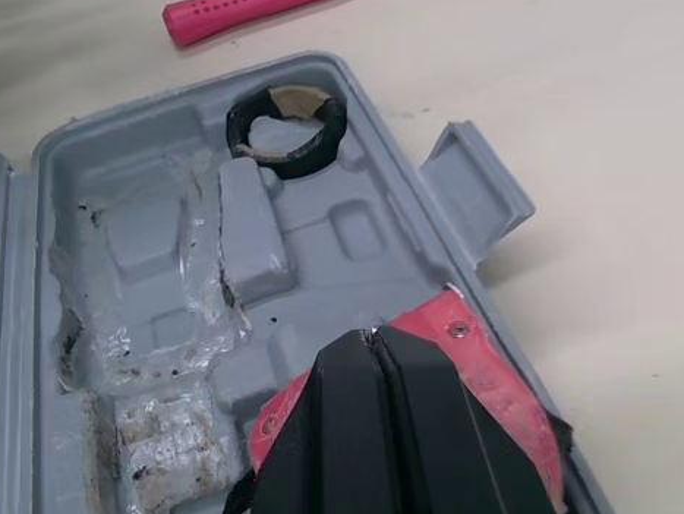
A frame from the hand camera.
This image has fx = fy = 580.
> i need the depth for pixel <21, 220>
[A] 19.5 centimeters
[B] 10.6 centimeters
A
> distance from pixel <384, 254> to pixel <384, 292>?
1.6 centimeters
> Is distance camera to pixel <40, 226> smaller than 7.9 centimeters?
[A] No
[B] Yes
A
